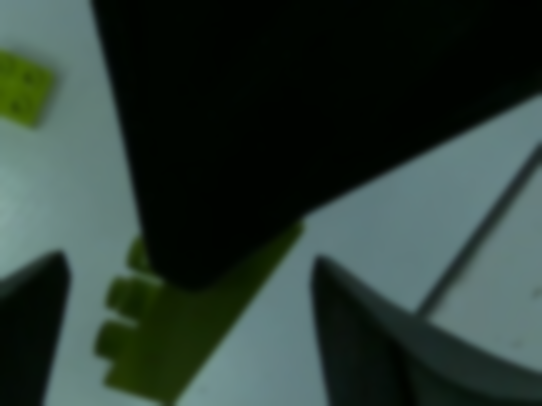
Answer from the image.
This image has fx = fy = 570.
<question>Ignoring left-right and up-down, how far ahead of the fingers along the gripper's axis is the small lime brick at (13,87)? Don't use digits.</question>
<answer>Fourteen centimetres.</answer>
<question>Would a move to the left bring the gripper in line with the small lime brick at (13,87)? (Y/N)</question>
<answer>Y.</answer>
